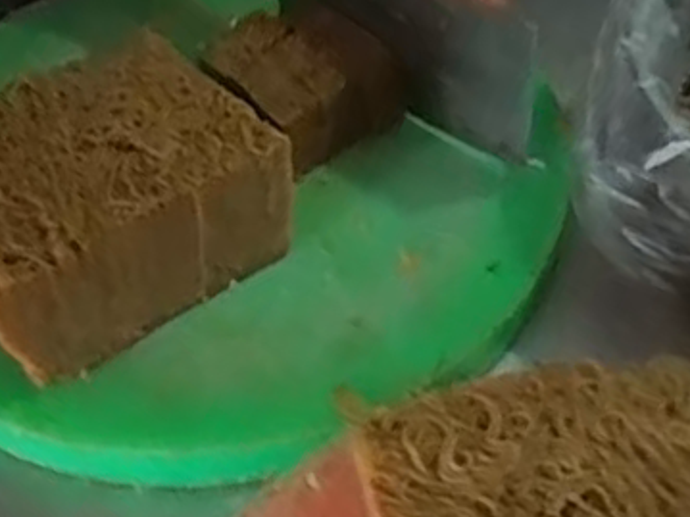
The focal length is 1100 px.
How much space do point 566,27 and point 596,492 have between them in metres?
0.475

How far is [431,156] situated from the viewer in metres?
0.629

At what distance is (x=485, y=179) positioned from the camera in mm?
612

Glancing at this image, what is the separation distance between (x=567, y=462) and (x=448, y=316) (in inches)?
5.85

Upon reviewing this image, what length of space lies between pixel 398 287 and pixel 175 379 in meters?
0.123

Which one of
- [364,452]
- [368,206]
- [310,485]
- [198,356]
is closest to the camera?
[364,452]

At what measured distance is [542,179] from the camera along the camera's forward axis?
0.610 m

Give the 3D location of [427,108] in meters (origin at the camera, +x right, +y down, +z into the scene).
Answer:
(0.047, -0.085, 0.629)

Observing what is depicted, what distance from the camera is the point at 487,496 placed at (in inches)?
16.08

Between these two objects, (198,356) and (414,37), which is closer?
(198,356)

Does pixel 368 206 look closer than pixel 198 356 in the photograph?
No

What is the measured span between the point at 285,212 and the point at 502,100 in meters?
0.126

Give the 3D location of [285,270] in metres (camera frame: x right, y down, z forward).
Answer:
(-0.031, 0.006, 0.572)

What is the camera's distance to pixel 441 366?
0.540m

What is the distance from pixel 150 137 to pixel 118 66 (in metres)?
0.063

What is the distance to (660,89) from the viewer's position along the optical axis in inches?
20.79

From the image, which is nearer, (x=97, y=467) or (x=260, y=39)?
(x=97, y=467)

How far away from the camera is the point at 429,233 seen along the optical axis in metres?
0.587

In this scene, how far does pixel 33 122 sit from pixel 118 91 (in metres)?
0.047

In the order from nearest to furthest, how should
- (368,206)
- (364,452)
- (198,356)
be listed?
(364,452)
(198,356)
(368,206)

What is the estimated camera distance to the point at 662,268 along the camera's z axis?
0.537 metres

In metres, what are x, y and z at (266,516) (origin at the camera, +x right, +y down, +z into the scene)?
(-0.035, 0.114, 0.488)

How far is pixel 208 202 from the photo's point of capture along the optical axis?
1.734 ft
